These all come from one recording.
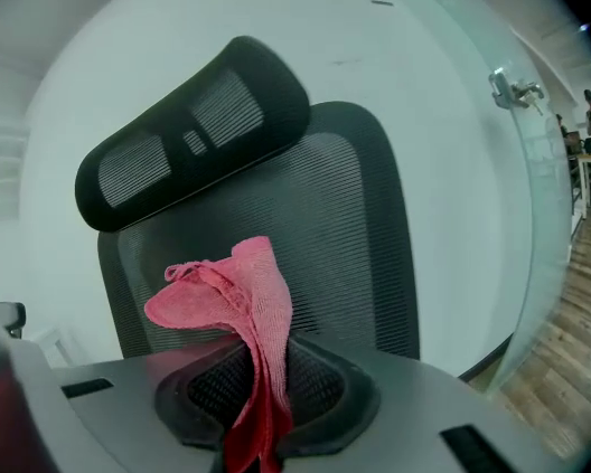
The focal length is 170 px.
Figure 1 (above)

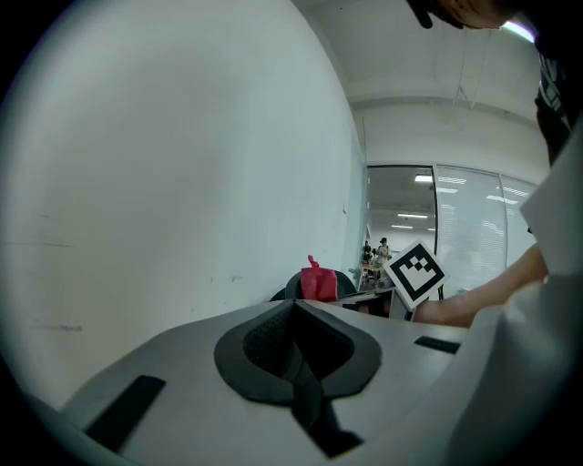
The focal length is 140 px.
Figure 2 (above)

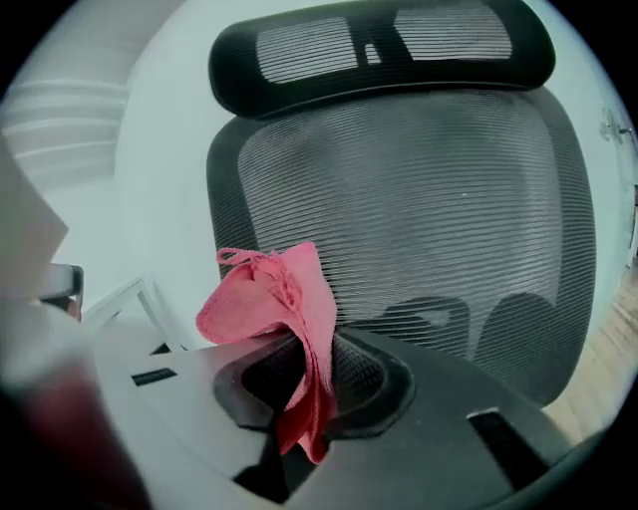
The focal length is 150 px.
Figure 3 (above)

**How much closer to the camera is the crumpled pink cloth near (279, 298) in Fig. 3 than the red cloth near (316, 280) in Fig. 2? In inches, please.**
4.7 in.

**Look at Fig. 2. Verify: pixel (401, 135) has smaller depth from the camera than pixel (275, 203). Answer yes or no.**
No.

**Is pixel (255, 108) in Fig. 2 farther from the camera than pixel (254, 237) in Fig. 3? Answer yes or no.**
Yes.

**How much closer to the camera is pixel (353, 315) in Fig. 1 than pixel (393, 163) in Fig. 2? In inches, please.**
52.1 in.

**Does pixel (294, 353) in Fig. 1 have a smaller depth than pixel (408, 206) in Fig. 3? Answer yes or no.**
Yes.

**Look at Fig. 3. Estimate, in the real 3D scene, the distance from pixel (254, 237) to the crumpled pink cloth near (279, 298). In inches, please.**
Roughly 4.0 in.

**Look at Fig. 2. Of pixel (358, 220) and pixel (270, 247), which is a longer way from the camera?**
Pixel (358, 220).

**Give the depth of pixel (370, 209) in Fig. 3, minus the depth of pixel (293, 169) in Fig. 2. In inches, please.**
-10.4 in.

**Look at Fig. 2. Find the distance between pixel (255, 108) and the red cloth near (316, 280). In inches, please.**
Roughly 15.0 in.

